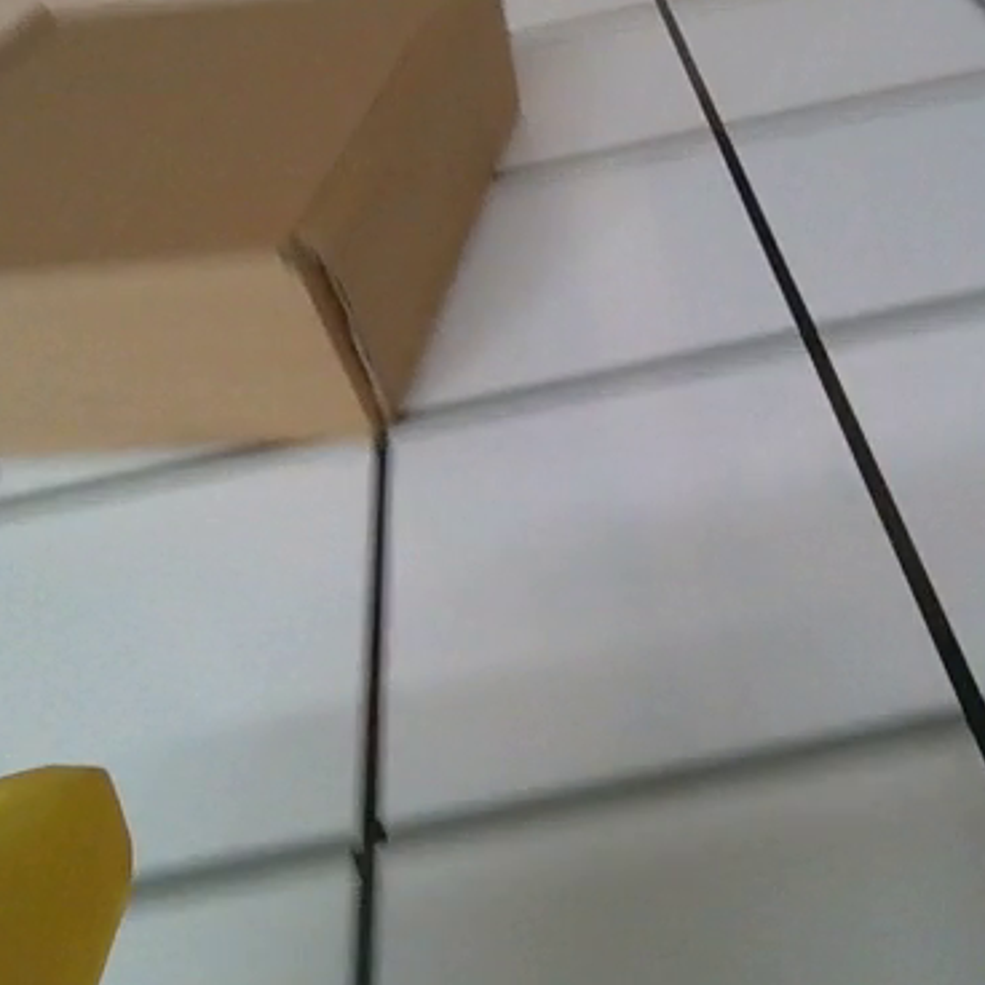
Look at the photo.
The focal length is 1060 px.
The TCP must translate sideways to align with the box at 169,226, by 95 millimetres left.
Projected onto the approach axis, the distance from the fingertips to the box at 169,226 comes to 147 millimetres.
